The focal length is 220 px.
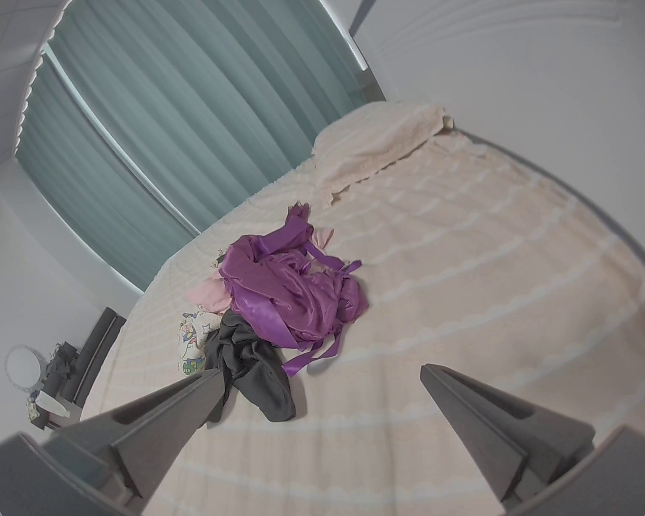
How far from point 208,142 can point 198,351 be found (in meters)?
1.510

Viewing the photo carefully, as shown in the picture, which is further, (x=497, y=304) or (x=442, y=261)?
(x=442, y=261)

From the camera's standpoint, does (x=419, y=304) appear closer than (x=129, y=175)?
Yes

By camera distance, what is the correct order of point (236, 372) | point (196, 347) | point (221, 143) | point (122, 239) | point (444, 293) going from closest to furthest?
point (444, 293), point (236, 372), point (196, 347), point (221, 143), point (122, 239)

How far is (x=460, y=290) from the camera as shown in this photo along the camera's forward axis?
237 millimetres

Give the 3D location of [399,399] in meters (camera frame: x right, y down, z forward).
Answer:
(0.080, 0.145, 0.193)

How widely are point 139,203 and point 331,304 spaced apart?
7.268ft

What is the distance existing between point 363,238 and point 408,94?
598 mm

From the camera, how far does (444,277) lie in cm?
26.4

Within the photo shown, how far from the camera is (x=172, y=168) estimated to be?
4.679 ft

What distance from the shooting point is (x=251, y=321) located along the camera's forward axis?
29.4 centimetres

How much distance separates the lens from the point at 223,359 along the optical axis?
0.326 m

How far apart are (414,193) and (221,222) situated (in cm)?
115.1

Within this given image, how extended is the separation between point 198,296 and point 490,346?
46.6cm

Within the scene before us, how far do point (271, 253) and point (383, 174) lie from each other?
0.348m

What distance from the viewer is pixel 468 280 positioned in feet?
0.787

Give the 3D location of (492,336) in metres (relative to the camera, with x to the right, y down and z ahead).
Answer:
(0.176, 0.080, 0.183)

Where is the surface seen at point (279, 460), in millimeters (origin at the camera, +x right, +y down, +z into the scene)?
(-50, 242, 198)

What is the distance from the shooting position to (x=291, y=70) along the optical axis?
1.081m

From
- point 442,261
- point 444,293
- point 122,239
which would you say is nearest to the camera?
point 444,293

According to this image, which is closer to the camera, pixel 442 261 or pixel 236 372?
pixel 442 261

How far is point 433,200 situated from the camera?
0.374 meters

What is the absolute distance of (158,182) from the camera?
1.481 meters
